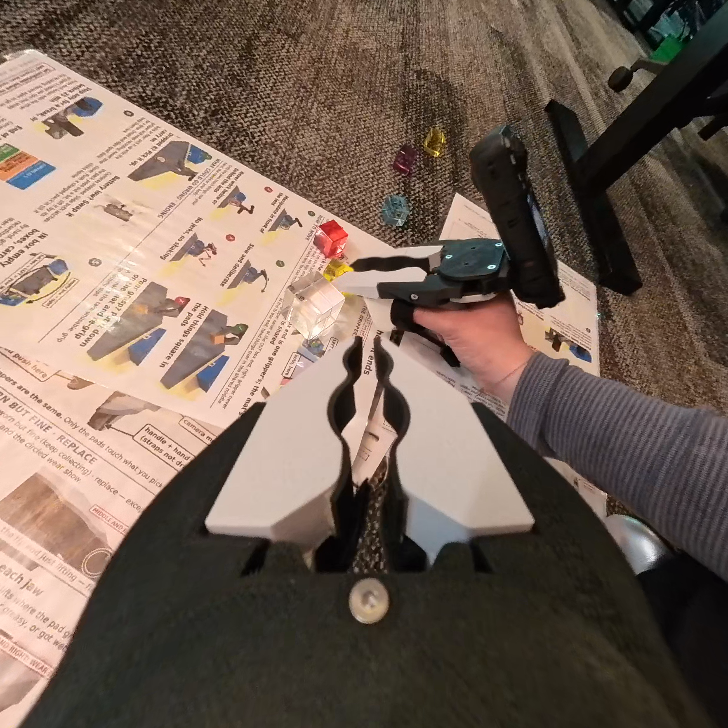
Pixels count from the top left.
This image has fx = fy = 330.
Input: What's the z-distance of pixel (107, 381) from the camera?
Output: 243 millimeters
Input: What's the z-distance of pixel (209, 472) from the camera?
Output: 75 millimeters
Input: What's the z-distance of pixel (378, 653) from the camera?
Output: 44 millimeters
